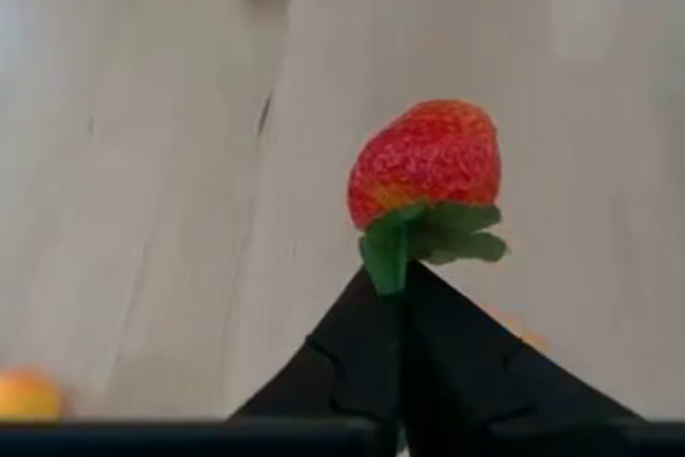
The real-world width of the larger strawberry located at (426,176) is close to 2.6 centimetres.
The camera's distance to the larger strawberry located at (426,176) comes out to 10.3 centimetres.
